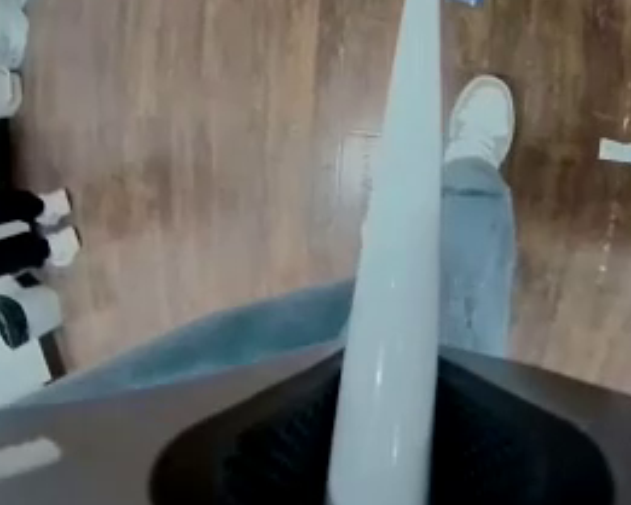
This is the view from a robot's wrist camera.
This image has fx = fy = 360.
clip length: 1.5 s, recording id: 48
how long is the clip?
the clip is 1.5 s long.
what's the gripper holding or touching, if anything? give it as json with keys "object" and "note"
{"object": "unclear", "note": "a long white pole runs up the middle from the dark part at the bottom, but it's not clear if it's being gripped"}
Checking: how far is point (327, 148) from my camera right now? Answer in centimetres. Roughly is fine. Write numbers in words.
Seventy centimetres
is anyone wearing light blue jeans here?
yes, light blue jeans
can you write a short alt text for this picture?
a view looking down past a long white pole at a wood-look floor, with a person's jeans and white shoe beside it.
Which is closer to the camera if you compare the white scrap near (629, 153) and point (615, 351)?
The white scrap near (629, 153)
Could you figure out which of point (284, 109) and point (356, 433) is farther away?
Point (284, 109)
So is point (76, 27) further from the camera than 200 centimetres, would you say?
No
